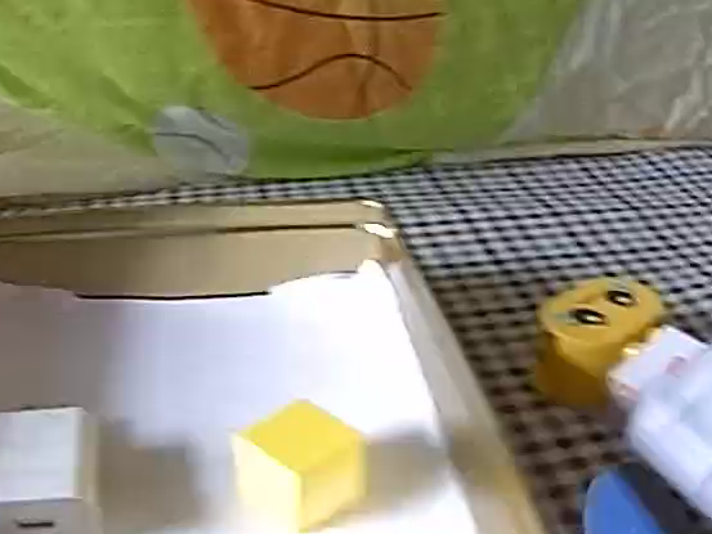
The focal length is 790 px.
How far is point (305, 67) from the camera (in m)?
0.444
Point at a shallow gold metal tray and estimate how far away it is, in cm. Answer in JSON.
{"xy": [456, 407], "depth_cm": 23.7}
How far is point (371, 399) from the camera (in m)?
0.293
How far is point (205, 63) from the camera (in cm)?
43.1
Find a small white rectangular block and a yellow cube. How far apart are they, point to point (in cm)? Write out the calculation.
Small white rectangular block: pixel (46, 470), depth ≈ 22.5 cm
Yellow cube: pixel (300, 457), depth ≈ 22.8 cm
Gap across the image ≈ 7.7 cm
Depth gap = 22.8 − 22.5 = 0.3 cm
Distance = √(gap across the image² + depth gap²) = √(7.7² + 0.3²) = 7.7 cm
